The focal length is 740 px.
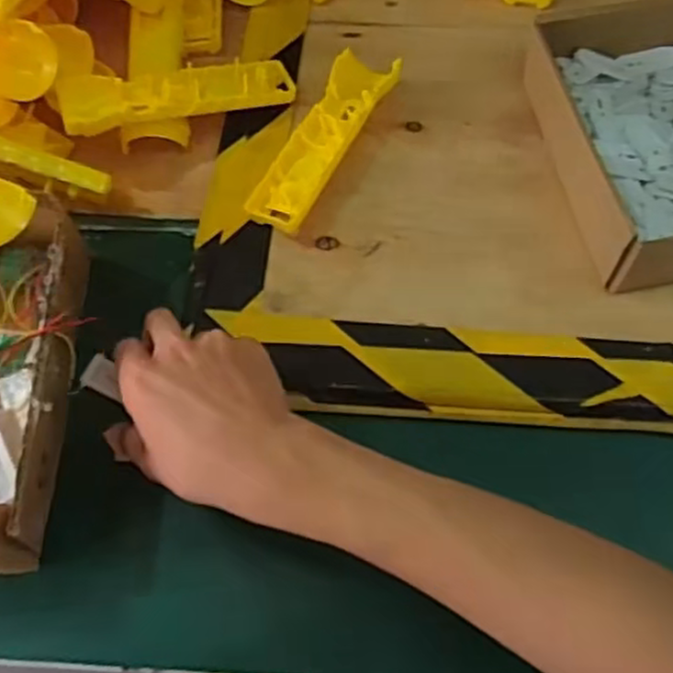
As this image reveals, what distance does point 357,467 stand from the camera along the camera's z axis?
0.366 metres

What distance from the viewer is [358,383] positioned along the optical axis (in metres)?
0.472

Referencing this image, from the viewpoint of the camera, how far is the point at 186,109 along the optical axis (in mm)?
528

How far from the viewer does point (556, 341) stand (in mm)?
470

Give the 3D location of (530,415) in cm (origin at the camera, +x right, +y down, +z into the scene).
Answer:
(12.2, 4.9, 46.0)

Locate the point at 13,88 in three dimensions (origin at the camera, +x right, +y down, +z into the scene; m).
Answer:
(-0.219, -0.170, 0.510)

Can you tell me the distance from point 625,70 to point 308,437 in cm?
38.3

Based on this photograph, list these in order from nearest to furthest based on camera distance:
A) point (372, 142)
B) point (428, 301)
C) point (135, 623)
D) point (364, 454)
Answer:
point (364, 454) < point (135, 623) < point (428, 301) < point (372, 142)

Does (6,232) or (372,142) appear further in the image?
(372,142)

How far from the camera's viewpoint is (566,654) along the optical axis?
0.351m

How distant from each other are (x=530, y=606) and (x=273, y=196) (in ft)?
1.005

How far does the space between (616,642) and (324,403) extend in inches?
8.31

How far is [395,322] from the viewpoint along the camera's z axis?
485 mm

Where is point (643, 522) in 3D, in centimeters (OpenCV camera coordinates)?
(18.8, 11.3, 44.6)

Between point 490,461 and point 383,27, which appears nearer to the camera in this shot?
point 490,461

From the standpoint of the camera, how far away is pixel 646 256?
444mm

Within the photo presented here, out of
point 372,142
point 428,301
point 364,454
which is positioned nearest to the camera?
point 364,454

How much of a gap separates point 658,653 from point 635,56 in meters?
0.430

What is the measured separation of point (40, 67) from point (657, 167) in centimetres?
43.5

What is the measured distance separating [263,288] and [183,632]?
21.0cm

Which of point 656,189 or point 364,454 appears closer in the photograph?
point 364,454

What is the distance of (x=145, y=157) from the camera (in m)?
0.552

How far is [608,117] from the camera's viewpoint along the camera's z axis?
52.0cm
